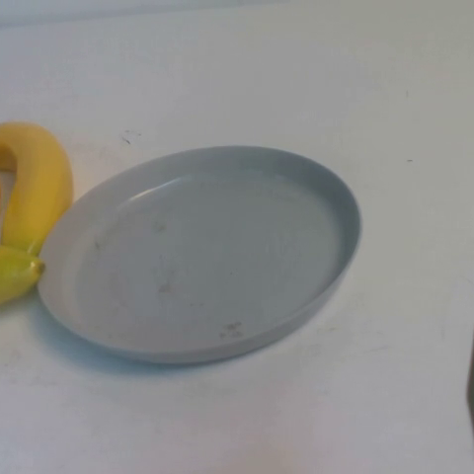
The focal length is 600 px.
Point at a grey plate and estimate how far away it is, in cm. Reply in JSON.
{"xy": [198, 252], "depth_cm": 36.5}
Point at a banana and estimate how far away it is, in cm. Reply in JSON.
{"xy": [37, 187], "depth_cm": 38.1}
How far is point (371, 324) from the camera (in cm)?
30.9
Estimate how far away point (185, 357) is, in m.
0.293
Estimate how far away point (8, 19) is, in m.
0.737
